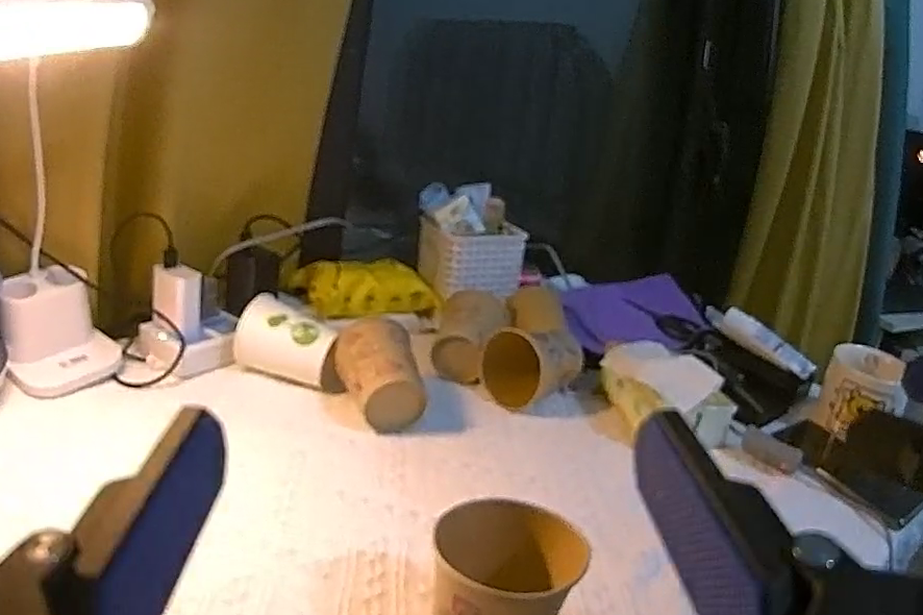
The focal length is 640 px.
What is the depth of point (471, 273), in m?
0.69
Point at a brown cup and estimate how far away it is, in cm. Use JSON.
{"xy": [507, 561], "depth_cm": 30.0}
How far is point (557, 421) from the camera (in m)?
0.54
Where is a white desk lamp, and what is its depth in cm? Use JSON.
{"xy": [55, 349], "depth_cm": 48.4}
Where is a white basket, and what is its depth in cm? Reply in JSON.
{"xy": [455, 264], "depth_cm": 68.2}
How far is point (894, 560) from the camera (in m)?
0.36
